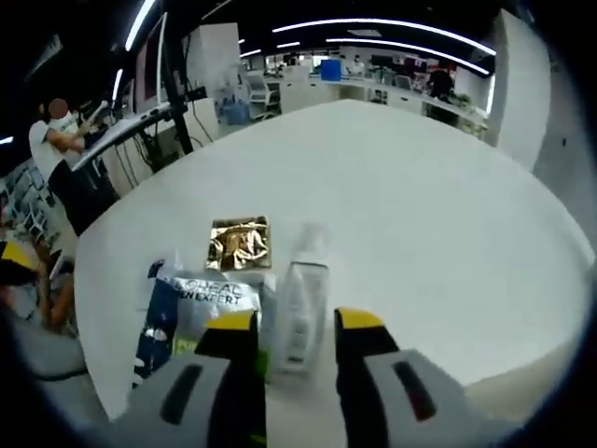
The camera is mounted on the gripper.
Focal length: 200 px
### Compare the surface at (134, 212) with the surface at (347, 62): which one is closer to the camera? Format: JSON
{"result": "surface at (134, 212)"}

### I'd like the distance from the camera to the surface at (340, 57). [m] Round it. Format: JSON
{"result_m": 3.7}

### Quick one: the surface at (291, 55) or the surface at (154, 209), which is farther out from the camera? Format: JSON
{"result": "surface at (291, 55)"}

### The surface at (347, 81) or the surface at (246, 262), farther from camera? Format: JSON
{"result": "surface at (347, 81)"}

